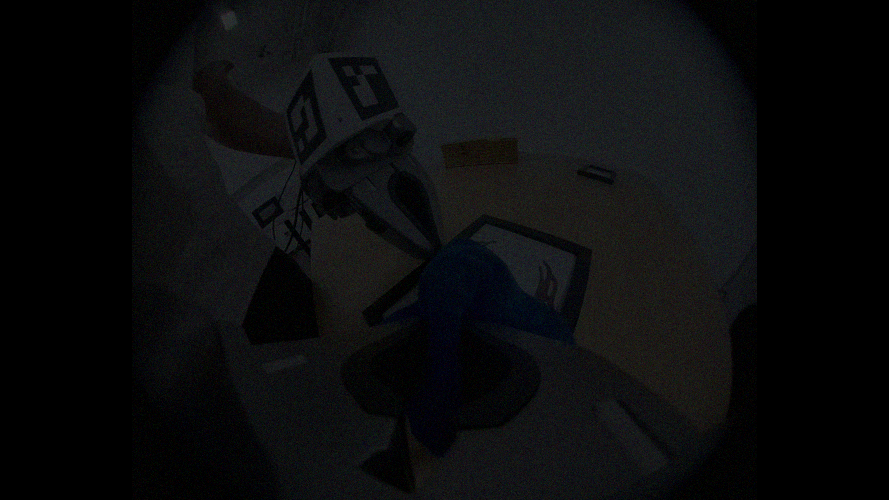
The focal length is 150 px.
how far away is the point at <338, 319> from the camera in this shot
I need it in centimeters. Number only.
14.0

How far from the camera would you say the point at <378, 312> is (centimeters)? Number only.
13.5

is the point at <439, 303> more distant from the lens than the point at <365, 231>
no

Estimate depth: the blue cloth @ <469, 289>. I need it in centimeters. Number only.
10.4

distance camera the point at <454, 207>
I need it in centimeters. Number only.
28.7

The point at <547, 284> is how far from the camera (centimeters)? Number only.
11.8

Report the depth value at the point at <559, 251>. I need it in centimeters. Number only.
14.1

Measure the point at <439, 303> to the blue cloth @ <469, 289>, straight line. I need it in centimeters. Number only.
2.4

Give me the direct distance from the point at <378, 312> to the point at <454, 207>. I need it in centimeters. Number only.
23.0

